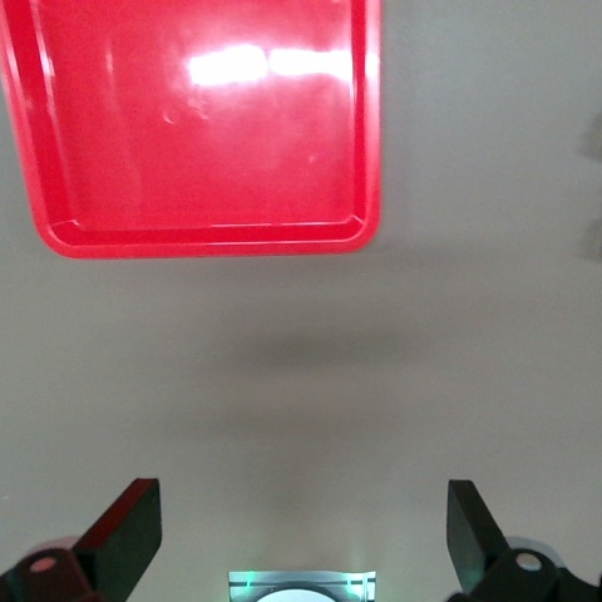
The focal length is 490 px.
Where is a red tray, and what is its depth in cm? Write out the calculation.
Position in the image: (206, 237)
Edges: (14, 129), (379, 129)
Span in pixels = 379 − 14 = 365 px
Real span ≈ 33.0 cm
Distance from the camera = focal length × real span / span in pixels = 490 × 33.0 / 365 = 44.3 cm
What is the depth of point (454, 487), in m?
0.142
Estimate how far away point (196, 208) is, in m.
0.487
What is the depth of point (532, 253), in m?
0.510
